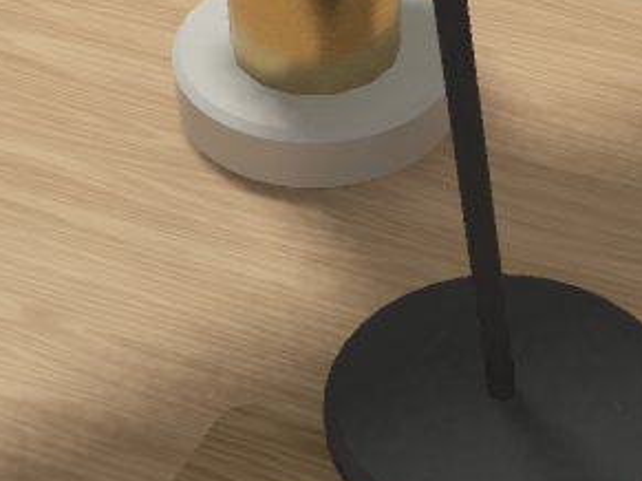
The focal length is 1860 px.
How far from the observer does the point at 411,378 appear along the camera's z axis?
75.9 cm

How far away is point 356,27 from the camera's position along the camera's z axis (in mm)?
847

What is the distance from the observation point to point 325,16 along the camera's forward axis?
0.84 m

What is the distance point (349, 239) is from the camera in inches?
33.36

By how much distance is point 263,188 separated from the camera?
0.87 meters

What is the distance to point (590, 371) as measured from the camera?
75.8 centimetres

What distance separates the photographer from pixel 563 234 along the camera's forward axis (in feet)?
2.77

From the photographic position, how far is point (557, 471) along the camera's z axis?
2.364 ft

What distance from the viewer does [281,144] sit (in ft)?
2.80
